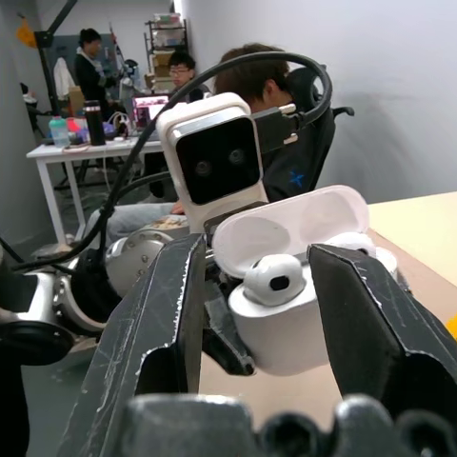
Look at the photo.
Seen from the camera, the earbud located at (273, 281) lies at a depth of 13.4 cm.
The physical width of the earbud located at (273, 281) comes out to 2.2 cm.
